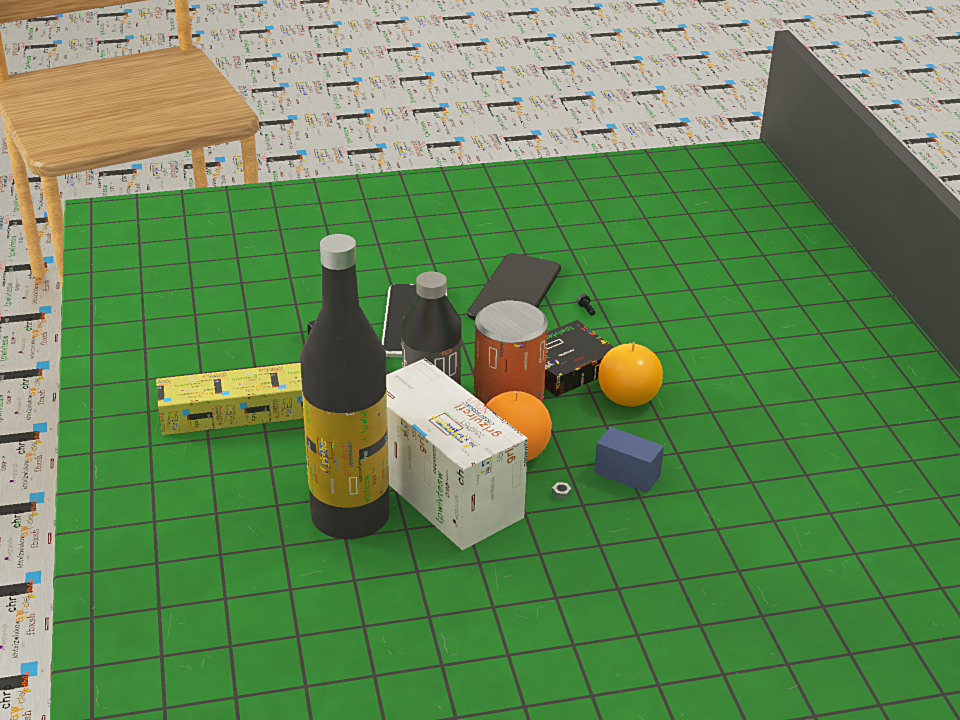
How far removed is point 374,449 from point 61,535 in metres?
0.312

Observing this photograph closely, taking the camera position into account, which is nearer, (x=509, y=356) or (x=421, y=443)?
(x=421, y=443)

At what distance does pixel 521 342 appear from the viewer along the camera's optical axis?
4.687ft

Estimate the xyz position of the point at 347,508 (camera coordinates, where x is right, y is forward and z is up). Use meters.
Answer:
(-0.123, 1.321, -0.137)

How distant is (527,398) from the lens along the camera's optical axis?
141.8cm

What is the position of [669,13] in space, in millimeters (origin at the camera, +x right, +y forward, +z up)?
(584, 4403, 1068)

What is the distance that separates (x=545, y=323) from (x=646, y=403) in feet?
0.514

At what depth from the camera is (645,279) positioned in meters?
1.726

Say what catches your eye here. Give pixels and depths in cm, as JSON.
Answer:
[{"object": "phone", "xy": [517, 282], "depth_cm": 170.0}, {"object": "box", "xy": [453, 455], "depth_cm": 129.2}]

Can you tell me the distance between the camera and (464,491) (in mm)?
1292

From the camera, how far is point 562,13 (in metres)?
4.388

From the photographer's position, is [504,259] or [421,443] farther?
[504,259]

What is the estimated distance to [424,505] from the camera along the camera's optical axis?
136.2 centimetres

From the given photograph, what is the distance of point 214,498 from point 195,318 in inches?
12.56

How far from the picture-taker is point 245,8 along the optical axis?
437.5 centimetres

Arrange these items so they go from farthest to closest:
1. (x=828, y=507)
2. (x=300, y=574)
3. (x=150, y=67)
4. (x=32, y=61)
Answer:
(x=32, y=61) → (x=150, y=67) → (x=828, y=507) → (x=300, y=574)

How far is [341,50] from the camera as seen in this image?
413.1cm

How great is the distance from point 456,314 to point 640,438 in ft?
0.724
